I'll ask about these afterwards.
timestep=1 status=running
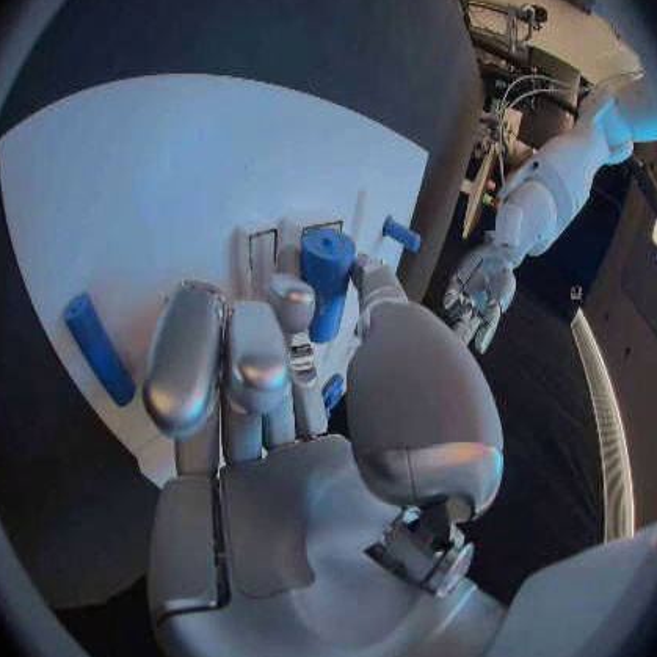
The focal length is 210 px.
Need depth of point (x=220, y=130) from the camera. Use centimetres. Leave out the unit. 7.6
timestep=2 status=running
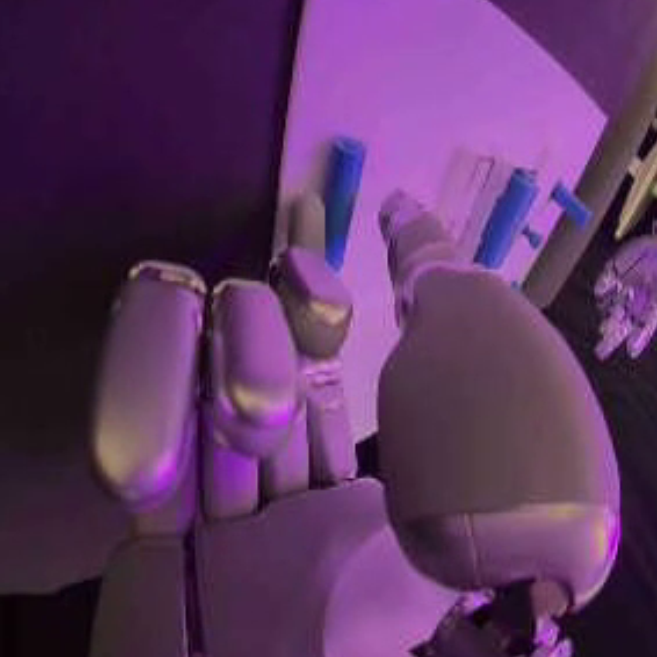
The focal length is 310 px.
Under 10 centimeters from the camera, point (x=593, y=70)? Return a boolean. False
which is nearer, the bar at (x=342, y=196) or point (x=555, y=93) bar at (x=342, y=196)
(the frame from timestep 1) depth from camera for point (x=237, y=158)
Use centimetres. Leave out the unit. 9.0
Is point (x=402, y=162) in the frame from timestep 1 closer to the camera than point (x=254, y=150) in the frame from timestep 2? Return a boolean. False
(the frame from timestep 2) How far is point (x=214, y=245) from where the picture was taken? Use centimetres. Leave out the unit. 13.1
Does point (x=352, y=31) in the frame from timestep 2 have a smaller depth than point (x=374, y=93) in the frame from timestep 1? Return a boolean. True
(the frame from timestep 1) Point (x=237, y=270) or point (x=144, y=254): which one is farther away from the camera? point (x=237, y=270)
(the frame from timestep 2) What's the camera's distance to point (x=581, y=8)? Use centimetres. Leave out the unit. 13.8
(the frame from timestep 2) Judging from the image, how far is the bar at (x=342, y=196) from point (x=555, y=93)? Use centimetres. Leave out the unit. 21.1
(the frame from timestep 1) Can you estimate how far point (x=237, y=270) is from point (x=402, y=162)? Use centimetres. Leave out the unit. 21.1
